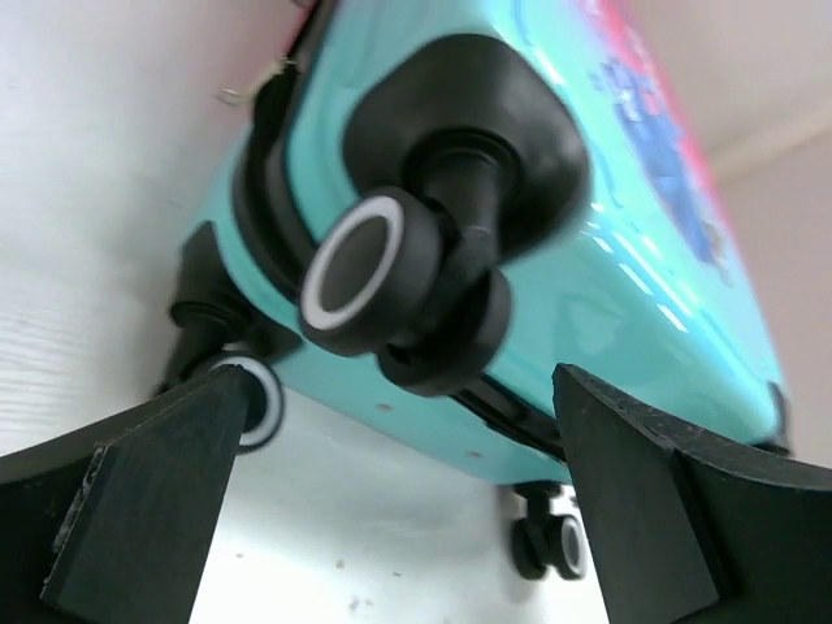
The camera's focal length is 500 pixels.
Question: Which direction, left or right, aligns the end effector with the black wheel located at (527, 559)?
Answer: right

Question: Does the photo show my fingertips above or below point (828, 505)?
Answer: above

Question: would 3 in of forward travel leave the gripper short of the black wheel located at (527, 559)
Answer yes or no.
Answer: no

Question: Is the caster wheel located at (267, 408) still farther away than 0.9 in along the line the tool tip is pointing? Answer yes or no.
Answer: yes

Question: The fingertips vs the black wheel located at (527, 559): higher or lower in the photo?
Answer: higher

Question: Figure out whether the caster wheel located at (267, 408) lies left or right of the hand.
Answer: left

